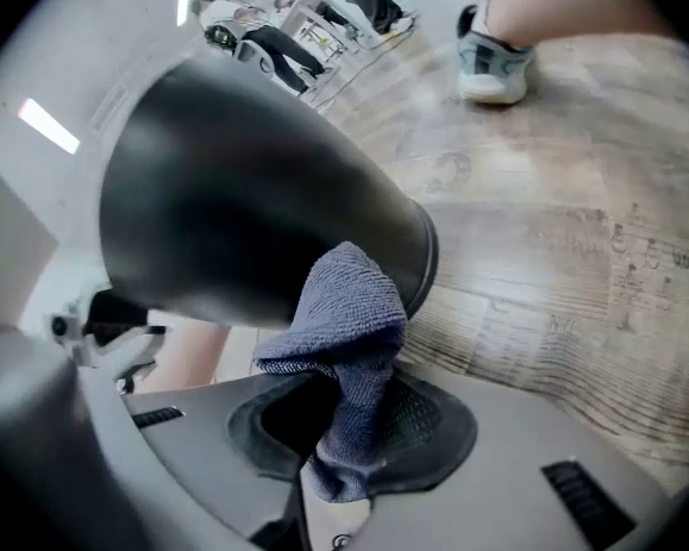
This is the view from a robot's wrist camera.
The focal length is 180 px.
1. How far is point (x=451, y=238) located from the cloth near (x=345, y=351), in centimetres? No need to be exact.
18
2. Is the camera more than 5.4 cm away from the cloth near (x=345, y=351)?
Yes
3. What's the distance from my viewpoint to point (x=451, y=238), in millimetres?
184
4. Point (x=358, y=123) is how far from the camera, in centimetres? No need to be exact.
43
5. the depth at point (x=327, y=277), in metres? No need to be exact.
0.08
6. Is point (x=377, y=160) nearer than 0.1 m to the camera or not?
No
